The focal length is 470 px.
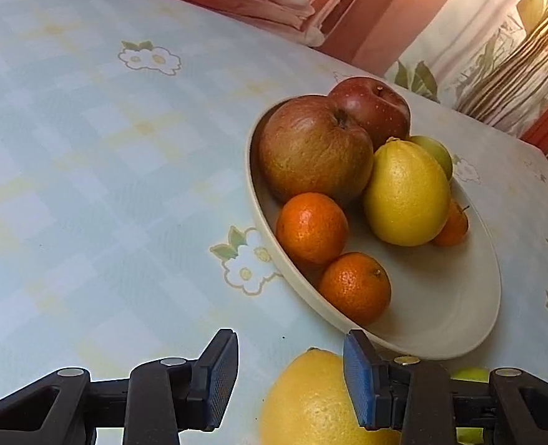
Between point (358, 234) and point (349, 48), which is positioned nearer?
point (358, 234)

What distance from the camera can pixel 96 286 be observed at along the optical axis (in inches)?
7.53

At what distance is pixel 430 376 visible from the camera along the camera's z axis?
96mm

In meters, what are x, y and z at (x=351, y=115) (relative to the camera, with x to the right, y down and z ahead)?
(0.047, -0.065, 0.277)

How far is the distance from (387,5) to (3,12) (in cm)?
42.7

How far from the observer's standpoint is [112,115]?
0.831ft

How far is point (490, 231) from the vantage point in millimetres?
383

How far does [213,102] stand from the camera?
304mm

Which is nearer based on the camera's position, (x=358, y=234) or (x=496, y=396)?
(x=496, y=396)

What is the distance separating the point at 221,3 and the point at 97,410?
481 mm

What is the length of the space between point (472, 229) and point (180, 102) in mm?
227

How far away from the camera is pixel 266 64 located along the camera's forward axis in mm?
367

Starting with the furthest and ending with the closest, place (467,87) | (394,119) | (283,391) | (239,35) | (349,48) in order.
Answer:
(467,87)
(349,48)
(239,35)
(394,119)
(283,391)

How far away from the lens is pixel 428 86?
628 millimetres

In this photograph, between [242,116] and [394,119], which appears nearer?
[394,119]

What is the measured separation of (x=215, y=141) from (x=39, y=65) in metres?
0.122

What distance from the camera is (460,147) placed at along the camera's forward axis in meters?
0.459

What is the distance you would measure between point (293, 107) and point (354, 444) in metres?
0.172

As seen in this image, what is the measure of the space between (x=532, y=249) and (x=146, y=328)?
376 mm

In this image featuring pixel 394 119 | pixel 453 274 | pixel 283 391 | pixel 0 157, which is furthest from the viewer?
pixel 453 274

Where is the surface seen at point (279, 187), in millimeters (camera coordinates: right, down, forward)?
(3, -19, 250)

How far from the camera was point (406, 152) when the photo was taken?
0.261 meters

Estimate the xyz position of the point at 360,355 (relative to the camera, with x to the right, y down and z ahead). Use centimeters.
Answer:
(2.3, 3.6, 12.0)
